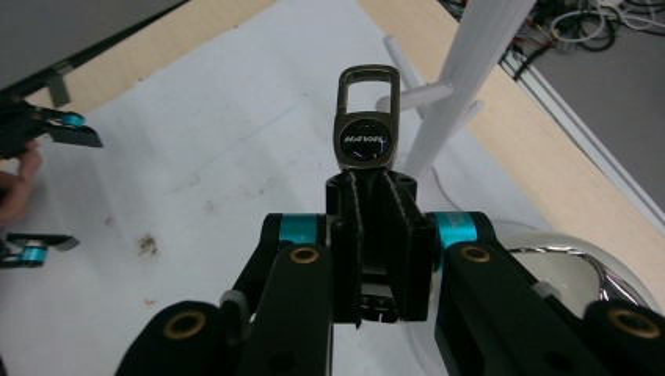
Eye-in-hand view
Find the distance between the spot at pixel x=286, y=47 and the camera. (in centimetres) Approximately 39.0 centimetres.
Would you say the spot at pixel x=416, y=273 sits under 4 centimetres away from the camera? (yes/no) No.
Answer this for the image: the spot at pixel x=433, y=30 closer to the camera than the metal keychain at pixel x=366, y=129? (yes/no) No.
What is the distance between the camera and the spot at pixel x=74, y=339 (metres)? Approximately 0.324 metres.
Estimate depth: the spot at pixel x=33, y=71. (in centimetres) Approximately 41.0 centimetres.
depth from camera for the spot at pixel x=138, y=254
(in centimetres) Approximately 34.1 centimetres.
